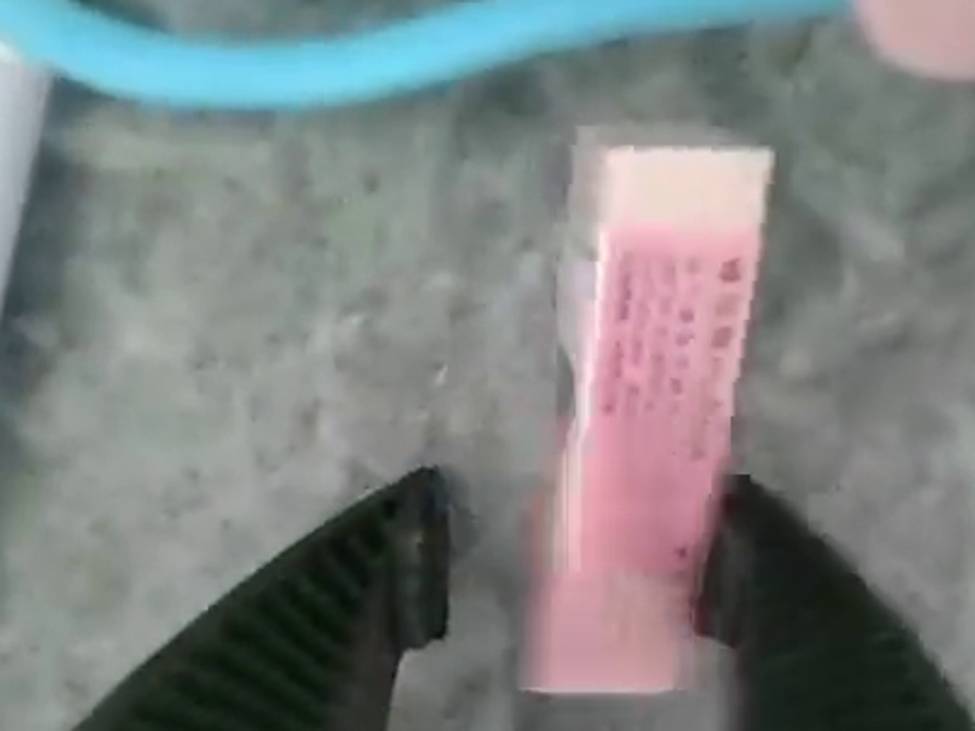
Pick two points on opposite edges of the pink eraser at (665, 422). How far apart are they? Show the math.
Real span: about 1.7 cm
Endpoints: (571, 410), (730, 431)
Span in pixels = sqrt((730 - 571)^2 + (431 - 410)^2) = 160 px
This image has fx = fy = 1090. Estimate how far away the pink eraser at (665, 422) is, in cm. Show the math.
Distance from the camera = focal length * real span / span in pixels = 1090 * 1.7 / 160 = 11.6 cm
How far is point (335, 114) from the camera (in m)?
0.108
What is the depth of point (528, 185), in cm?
11.4
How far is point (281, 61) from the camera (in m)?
0.097
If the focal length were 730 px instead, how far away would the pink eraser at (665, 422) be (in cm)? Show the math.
Distance from the camera = focal length * real span / span in pixels = 730 * 1.7 / 160 = 7.8 cm
